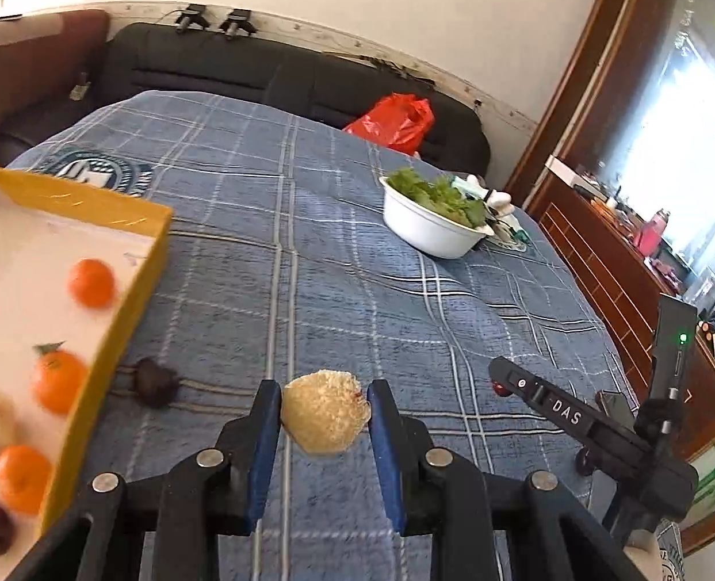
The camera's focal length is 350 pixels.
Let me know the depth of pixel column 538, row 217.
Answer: approx. 140.4 cm
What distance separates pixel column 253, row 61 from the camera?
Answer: approx. 120.0 cm
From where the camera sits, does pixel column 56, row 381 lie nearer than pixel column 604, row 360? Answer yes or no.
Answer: yes
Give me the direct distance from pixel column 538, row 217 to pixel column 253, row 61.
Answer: approx. 138.6 cm
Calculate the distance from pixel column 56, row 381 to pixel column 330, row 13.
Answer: approx. 175.1 cm
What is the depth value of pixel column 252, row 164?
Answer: approx. 44.2 cm
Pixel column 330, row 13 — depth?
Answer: approx. 126.5 cm
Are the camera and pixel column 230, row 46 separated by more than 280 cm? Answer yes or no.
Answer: no
